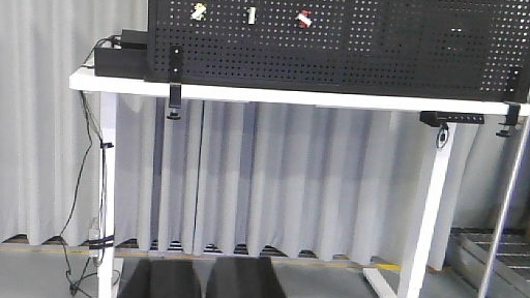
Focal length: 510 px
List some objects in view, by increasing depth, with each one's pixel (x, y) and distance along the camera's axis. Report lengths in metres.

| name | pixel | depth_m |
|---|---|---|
| white pushpin | [200, 9] | 1.215 |
| black box | [108, 62] | 1.281 |

